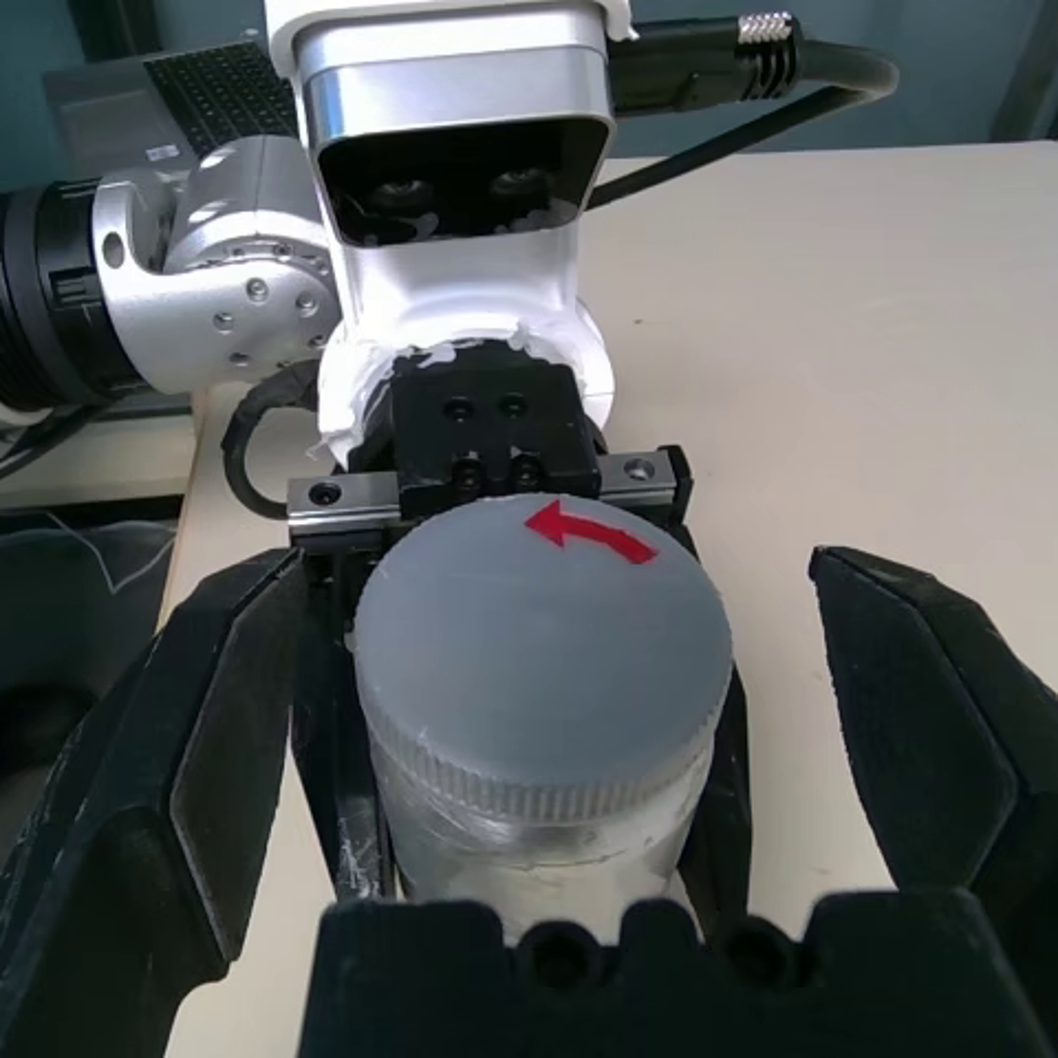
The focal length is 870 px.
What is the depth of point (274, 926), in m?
0.250
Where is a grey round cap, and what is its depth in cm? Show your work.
Position in the image: (545, 638)
Edge pixels: (355, 659), (730, 659)
Span in pixels = 730 - 355 = 375 px
Actual span ≈ 5.1 cm
Distance from the camera = focal length · actual span / span in pixels = 870 · 5.1 / 375 = 11.8 cm
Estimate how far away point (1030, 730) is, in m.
0.081
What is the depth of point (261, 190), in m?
0.222
